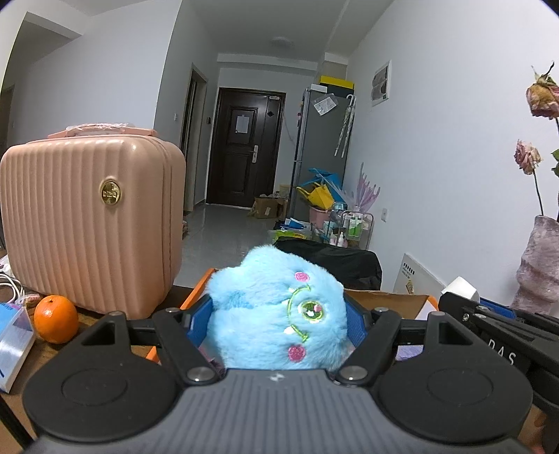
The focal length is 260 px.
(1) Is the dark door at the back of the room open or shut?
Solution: The dark door is shut.
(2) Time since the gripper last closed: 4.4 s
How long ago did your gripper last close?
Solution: 4.4 seconds ago
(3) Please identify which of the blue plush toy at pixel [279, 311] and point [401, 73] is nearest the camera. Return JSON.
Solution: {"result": "blue plush toy at pixel [279, 311]"}
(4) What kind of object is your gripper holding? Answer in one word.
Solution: Plush
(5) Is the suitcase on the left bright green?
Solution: No, it isn't.
